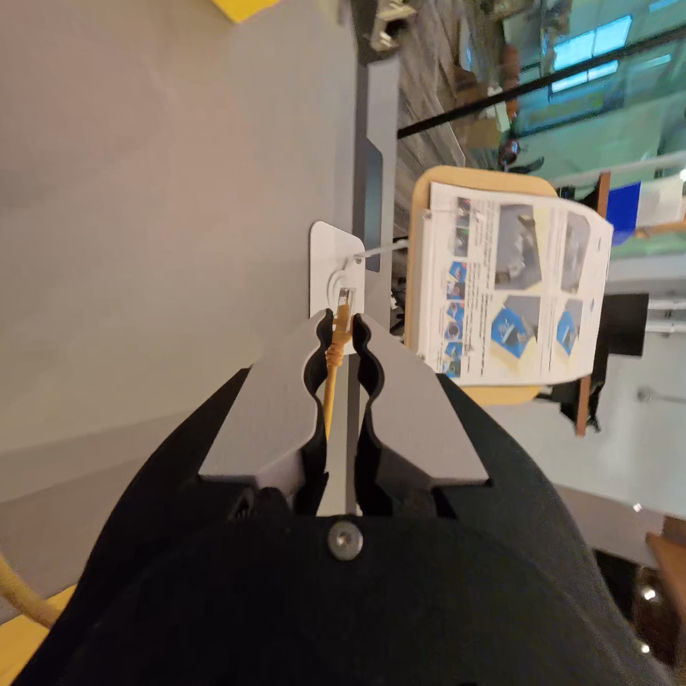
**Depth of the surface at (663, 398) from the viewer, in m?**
3.324 m.

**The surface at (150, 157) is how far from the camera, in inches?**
10.5 in.

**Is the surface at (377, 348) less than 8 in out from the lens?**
Yes.

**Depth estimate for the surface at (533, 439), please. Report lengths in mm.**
4063 mm.

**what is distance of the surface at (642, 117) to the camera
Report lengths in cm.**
395.7 cm.

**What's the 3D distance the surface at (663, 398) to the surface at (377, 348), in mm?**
4936 mm.

